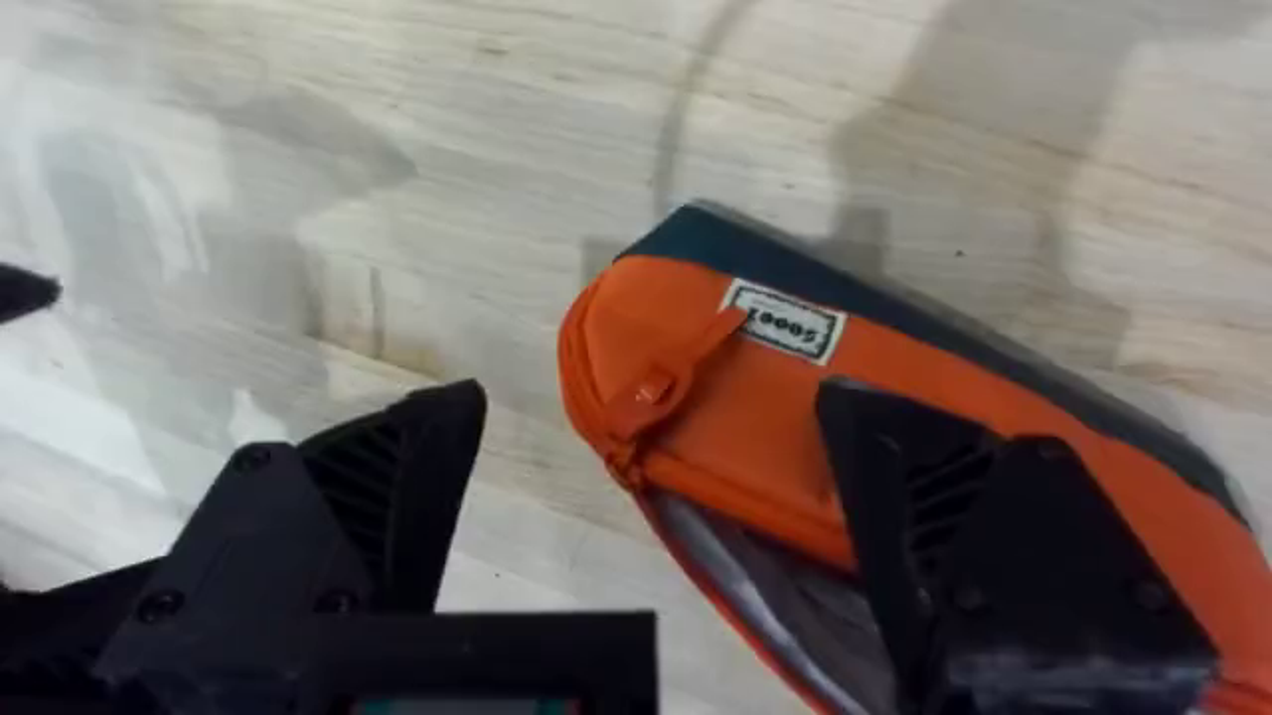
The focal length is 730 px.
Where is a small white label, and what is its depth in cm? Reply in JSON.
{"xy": [797, 326], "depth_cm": 21.8}
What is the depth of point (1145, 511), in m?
0.205
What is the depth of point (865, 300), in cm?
23.9
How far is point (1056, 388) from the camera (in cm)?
24.1
